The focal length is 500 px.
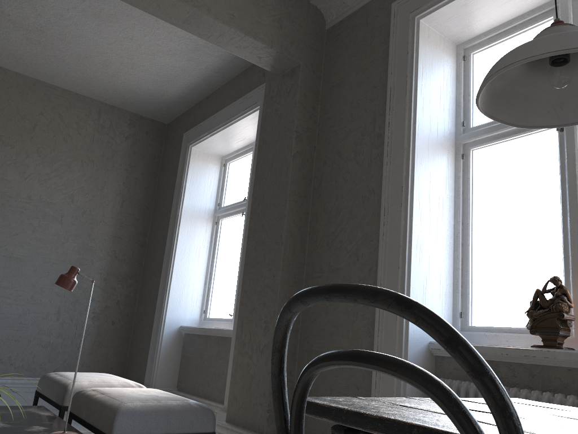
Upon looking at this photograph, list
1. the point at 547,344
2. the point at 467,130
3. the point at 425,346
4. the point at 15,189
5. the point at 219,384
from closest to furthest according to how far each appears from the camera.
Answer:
the point at 547,344, the point at 425,346, the point at 467,130, the point at 219,384, the point at 15,189

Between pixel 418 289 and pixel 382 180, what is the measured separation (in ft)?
2.17

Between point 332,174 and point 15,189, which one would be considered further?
point 15,189

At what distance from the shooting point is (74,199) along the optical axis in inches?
211

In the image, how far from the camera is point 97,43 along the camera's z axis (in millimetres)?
4528

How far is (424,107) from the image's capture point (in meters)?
2.90

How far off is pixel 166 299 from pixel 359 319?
2743 mm

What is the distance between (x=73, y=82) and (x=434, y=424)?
553 centimetres

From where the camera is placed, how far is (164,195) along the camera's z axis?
570cm

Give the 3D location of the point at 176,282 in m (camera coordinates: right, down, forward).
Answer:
(-1.35, 0.66, 5.04)

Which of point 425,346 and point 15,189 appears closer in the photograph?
point 425,346

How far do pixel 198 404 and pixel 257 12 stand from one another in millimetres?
2521

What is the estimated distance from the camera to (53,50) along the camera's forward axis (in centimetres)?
471

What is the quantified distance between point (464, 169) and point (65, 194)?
13.9ft

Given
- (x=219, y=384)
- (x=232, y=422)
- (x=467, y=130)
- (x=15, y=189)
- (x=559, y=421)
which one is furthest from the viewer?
(x=15, y=189)

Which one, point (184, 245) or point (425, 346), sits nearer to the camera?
point (425, 346)

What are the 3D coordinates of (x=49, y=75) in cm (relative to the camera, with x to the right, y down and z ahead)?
(-272, -147, 520)

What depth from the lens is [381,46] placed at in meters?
3.23

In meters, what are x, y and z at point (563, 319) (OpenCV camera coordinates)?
(1.10, 0.45, 2.18)

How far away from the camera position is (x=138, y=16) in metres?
4.09

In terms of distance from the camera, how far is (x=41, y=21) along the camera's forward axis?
4.27m

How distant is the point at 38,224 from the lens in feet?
16.8

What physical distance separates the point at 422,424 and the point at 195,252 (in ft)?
15.2
